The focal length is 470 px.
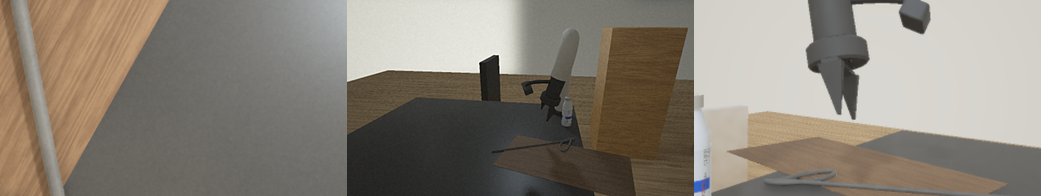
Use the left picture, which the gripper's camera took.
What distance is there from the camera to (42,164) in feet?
0.75

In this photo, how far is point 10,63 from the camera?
0.700 feet

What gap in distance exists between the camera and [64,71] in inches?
8.60

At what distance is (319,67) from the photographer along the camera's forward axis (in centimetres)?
24.3

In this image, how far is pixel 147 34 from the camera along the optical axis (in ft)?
0.72

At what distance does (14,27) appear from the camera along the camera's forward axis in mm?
209

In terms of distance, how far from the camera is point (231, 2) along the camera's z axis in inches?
8.82

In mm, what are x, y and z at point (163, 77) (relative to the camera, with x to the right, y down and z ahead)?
(-5, -10, 229)

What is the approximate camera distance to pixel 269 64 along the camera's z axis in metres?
0.24

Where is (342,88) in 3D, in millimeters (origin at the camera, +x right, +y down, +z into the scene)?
(90, -5, 249)

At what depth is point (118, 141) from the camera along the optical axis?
23.4 cm
